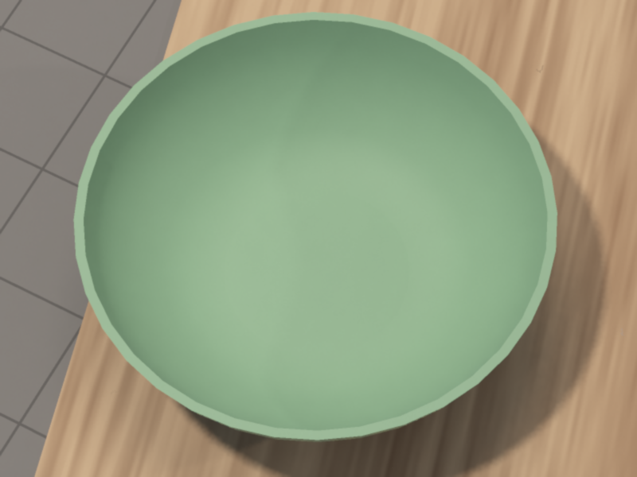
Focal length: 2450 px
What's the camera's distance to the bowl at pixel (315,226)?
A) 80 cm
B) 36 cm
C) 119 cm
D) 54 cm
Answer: A)
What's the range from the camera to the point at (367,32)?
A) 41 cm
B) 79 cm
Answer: B)
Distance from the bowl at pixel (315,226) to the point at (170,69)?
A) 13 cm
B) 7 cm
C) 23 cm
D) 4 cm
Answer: B)
